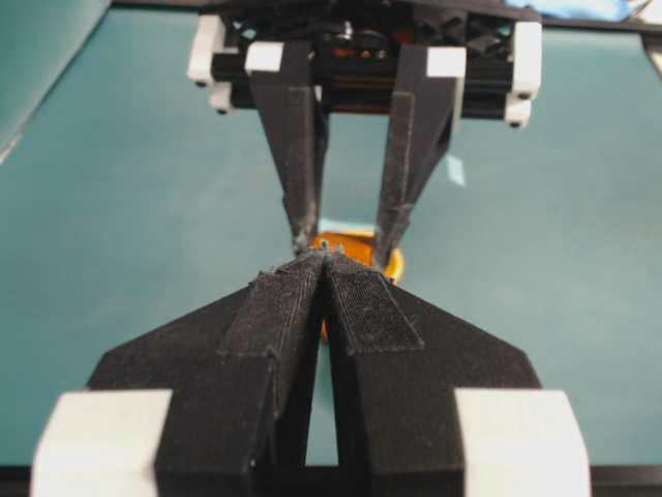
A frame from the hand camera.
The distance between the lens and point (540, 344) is 0.418 metres.
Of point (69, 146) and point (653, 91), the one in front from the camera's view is point (69, 146).
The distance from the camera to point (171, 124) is 0.631 metres.
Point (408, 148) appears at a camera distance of 0.221 metres.
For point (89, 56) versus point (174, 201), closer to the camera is point (174, 201).
